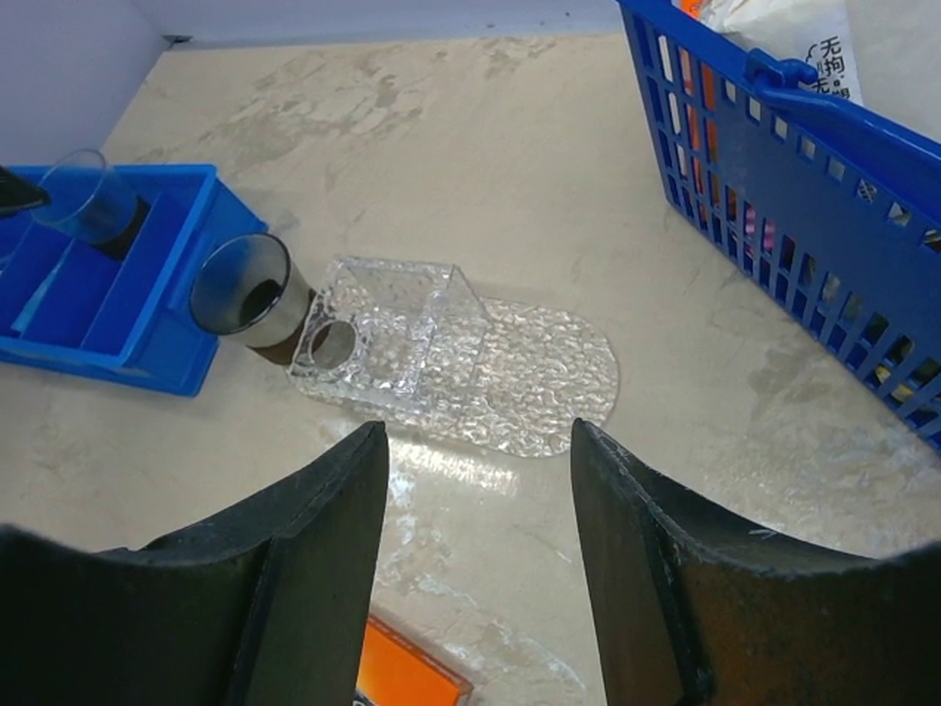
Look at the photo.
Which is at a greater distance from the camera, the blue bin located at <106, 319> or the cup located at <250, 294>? blue bin
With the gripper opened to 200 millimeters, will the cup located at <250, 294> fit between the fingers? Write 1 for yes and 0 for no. 1
